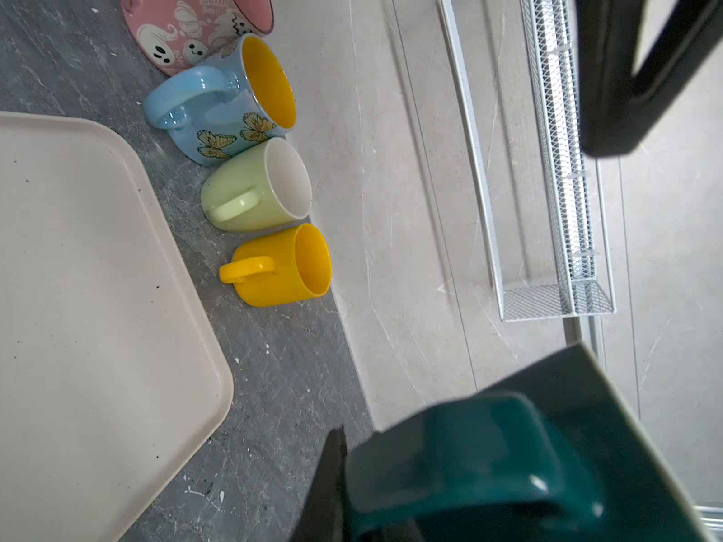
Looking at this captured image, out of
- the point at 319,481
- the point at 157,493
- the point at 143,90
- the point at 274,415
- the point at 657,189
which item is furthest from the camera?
the point at 657,189

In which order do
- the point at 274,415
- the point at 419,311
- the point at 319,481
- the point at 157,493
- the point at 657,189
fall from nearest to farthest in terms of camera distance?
the point at 319,481 → the point at 157,493 → the point at 274,415 → the point at 657,189 → the point at 419,311

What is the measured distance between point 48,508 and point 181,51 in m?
0.358

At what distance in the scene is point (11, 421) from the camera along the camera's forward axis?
0.584 feet

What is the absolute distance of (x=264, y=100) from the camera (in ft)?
1.109

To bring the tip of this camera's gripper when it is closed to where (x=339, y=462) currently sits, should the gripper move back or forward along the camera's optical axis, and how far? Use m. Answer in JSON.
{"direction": "back", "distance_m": 0.018}

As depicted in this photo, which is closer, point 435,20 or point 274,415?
point 274,415

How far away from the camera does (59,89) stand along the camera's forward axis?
23.3 cm

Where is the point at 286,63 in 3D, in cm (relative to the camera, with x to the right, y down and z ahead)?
(-13.0, -33.6, 52.4)

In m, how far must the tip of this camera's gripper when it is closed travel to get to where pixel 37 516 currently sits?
0.230

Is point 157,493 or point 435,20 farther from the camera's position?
point 435,20

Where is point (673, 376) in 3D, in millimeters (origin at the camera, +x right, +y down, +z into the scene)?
(502, 159, 494)

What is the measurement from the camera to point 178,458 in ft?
0.853

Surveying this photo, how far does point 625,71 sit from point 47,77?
0.350m

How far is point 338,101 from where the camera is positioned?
1.703 feet

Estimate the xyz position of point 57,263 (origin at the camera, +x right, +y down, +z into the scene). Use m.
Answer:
(-0.213, -0.005, 0.211)

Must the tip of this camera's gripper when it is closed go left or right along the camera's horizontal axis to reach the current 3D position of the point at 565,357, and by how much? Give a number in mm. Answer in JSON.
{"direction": "right", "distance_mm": 59}

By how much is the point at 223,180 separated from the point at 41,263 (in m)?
0.155

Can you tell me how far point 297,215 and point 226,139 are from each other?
98 mm

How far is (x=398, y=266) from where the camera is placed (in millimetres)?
576

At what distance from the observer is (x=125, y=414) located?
0.233m

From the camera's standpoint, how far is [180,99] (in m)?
0.244

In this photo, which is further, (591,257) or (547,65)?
(591,257)

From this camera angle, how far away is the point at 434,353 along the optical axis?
0.608 metres

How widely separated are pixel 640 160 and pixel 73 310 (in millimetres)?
649

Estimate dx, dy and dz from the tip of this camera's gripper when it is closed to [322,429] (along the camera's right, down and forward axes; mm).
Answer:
(-59, 184, 385)

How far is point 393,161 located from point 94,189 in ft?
1.331
